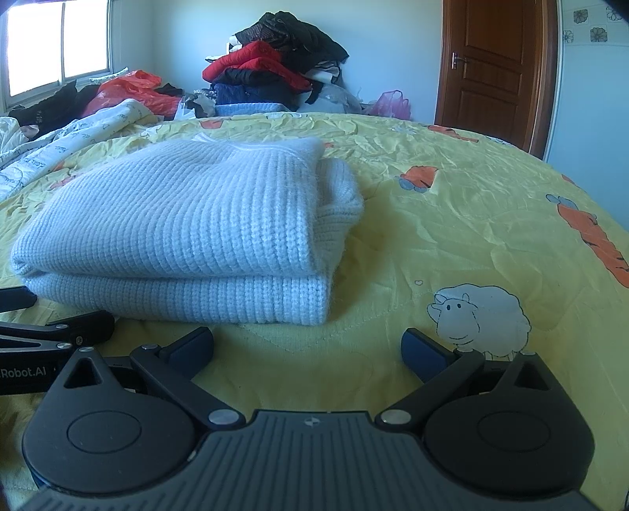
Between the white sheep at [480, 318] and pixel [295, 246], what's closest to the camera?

pixel [295, 246]

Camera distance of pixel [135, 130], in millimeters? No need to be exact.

612 mm

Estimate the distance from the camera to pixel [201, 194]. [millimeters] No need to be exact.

138 mm

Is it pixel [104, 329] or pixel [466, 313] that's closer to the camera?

pixel [104, 329]

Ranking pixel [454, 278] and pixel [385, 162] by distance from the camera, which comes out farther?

pixel [385, 162]

